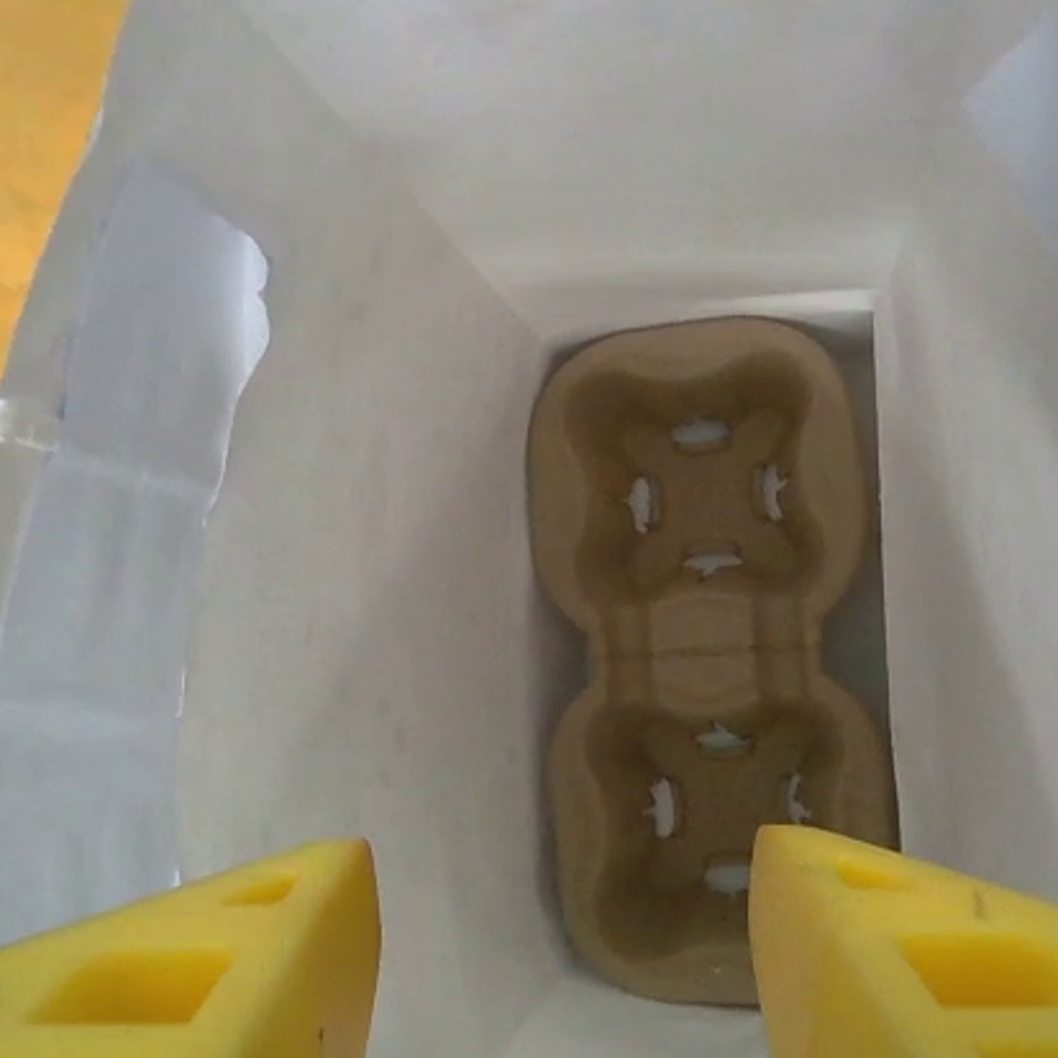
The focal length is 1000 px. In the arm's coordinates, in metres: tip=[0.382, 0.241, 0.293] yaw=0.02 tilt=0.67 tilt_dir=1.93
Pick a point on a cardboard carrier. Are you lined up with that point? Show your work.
Cardboard carrier: pixel (705, 682)
Where the gripper would land if lowered straight down: (758, 740)
Offset right in the picture: about -0.016 m
Offset up in the picture: about 0.019 m
Picture right, in the arm's axes = (cos(yaw), sin(yaw)) = (cos(0.02), sin(0.02)) = (1.000, 0.020)
Picture up, in the arm's axes = (-sin(yaw), cos(yaw)) = (-0.020, 1.000)
Move = offset right * picture right + offset up * picture up = -0.016 * (1.000, 0.020) + 0.019 * (-0.020, 1.000) = (-0.016, 0.019) m
New position = tip + move = (0.382, 0.241) + (-0.016, 0.019) = (0.366, 0.260) m
Distance to move = sqrt((-0.016)^2 + 0.019^2) = 0.025 m
Lined up (within 0.02 m)? 0.025 >= 0.02, so no
